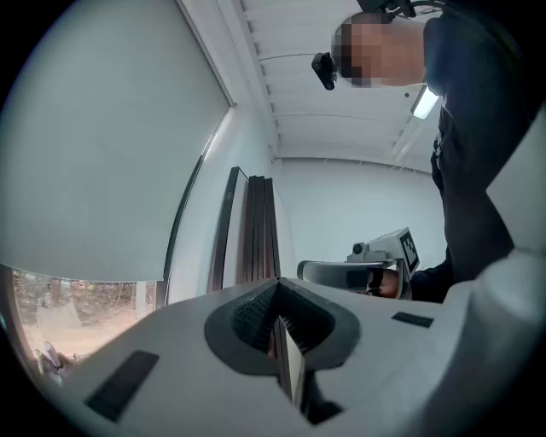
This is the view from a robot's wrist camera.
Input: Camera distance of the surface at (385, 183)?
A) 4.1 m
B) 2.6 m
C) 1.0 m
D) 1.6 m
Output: D
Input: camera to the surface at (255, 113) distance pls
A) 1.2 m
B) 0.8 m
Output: A
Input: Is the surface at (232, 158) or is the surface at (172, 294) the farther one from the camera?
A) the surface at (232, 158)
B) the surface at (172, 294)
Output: A
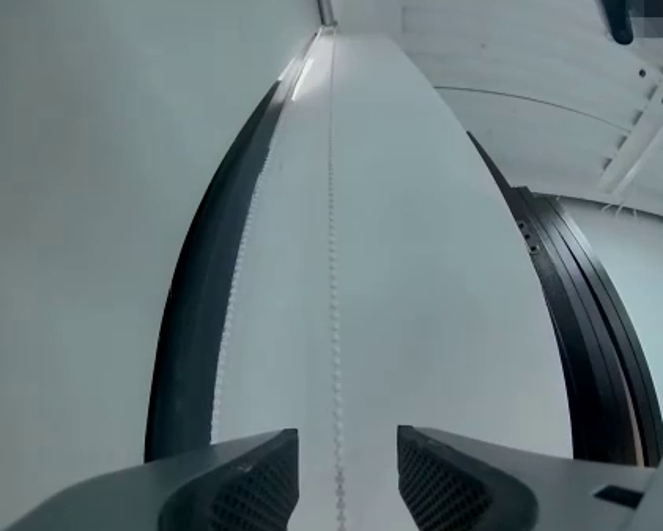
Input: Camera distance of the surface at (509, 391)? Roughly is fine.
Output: 0.1 m
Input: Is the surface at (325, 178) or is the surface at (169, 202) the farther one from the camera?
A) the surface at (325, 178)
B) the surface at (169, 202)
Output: A
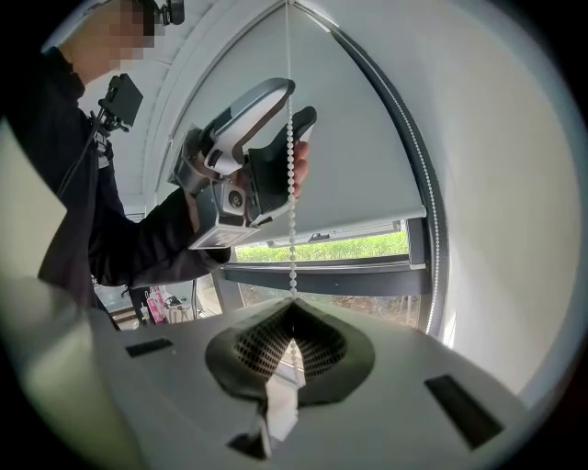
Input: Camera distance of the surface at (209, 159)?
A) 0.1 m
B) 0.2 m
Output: A
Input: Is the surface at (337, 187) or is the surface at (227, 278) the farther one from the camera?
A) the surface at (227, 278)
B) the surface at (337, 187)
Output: A
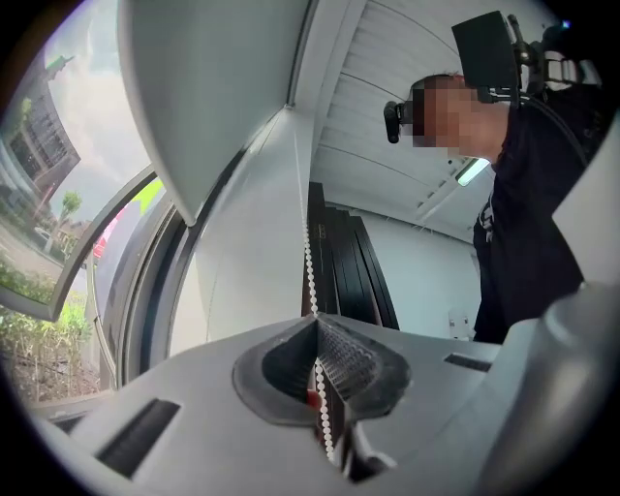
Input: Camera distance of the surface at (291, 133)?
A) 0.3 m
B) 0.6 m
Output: B
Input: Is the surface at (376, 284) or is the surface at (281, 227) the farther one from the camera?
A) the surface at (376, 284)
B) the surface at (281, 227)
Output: A
